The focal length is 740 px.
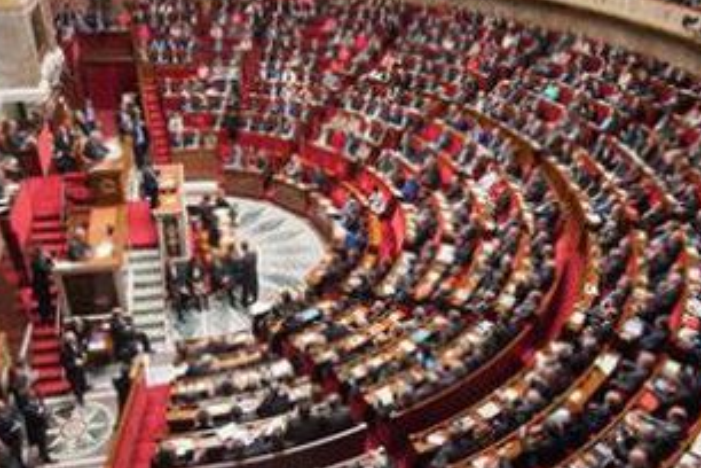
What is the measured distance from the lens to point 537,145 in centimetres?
1531

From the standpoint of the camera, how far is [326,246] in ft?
54.8

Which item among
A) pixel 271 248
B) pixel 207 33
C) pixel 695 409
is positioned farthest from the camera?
pixel 207 33

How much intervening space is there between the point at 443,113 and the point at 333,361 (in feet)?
28.9

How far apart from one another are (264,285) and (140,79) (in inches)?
327

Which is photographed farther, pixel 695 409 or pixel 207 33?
pixel 207 33

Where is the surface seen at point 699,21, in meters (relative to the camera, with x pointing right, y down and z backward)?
(7.52, -4.59, -16.16)

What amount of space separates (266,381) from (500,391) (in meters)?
3.28

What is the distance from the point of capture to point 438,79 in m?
18.7

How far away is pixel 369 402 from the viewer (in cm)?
956

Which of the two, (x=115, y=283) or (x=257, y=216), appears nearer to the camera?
(x=115, y=283)

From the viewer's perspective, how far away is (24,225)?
1307 centimetres

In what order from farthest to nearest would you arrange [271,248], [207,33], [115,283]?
1. [207,33]
2. [271,248]
3. [115,283]

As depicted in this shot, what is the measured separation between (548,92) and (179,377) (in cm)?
1055

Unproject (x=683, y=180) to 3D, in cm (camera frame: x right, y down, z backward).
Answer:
(574, -94, -1303)

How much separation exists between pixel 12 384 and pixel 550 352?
735 centimetres

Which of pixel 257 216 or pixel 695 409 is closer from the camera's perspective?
pixel 695 409

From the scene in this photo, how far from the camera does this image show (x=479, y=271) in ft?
40.4

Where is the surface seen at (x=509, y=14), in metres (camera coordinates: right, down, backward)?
(4.58, -6.34, -21.43)

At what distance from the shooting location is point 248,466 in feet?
28.8

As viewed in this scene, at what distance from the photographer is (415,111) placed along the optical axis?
697 inches

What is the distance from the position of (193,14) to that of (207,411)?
1593cm

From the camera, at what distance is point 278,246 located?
16.7 m
